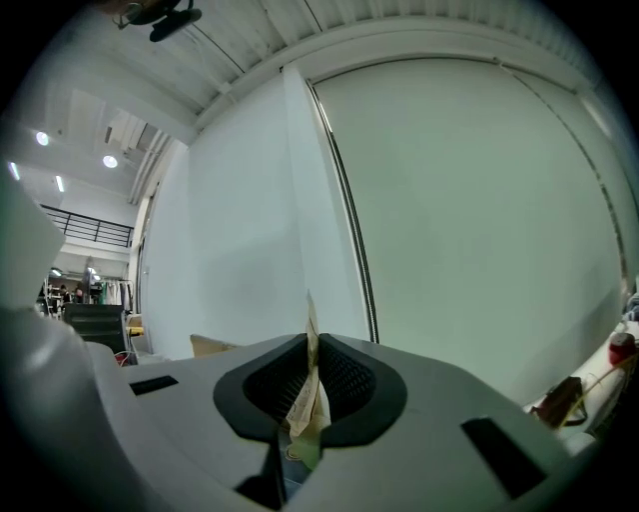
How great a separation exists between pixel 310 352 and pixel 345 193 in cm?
52.9

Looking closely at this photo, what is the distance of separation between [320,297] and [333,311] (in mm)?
38

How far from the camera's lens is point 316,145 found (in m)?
0.38

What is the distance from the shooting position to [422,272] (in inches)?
15.51

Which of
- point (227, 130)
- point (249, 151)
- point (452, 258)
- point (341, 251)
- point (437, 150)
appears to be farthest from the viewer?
point (227, 130)

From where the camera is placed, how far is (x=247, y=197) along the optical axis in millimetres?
501

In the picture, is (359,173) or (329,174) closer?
(329,174)

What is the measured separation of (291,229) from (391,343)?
446 millimetres

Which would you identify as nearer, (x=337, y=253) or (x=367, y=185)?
(x=337, y=253)

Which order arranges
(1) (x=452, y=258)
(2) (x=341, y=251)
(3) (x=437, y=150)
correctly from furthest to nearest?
(3) (x=437, y=150) → (1) (x=452, y=258) → (2) (x=341, y=251)

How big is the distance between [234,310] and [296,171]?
1.520 ft

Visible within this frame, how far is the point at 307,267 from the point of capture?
1.062 ft

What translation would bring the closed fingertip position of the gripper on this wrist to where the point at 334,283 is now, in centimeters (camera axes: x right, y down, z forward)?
(3.8, 0.1, 18.6)

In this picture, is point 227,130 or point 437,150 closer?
point 437,150

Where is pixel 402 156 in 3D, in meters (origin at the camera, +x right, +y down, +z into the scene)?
(0.314, -0.376, 0.464)

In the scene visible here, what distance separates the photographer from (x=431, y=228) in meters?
0.40

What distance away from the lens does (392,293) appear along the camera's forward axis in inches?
16.41

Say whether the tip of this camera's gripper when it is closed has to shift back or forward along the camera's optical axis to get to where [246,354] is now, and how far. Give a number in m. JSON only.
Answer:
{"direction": "back", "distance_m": 0.037}

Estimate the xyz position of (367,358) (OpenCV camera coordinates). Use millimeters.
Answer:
(25, 52, 66)

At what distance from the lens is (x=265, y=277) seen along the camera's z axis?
0.40 m

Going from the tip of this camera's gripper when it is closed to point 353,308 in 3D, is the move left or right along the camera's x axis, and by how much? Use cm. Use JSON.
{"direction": "right", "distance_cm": 7.3}

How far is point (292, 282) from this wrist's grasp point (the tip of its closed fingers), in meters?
0.27

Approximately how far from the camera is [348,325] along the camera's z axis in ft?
0.88

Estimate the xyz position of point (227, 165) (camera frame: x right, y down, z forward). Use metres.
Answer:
(-0.462, -0.455, 0.620)

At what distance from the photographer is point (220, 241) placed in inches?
20.48

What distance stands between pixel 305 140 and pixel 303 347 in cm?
52.1

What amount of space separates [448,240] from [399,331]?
1.027 feet
